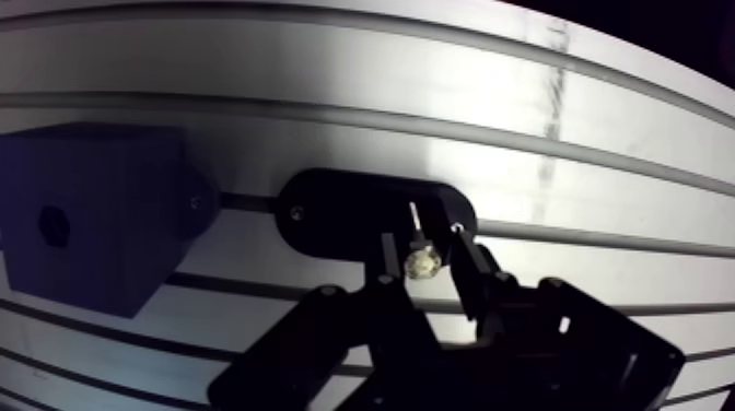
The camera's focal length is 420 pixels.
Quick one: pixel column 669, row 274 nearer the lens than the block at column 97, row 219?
no
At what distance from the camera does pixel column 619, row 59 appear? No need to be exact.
about 20 cm
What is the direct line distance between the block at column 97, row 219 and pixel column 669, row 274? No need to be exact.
about 35 cm
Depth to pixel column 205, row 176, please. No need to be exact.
about 20 cm
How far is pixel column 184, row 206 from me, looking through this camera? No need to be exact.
about 20 cm
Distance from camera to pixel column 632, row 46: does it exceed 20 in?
no
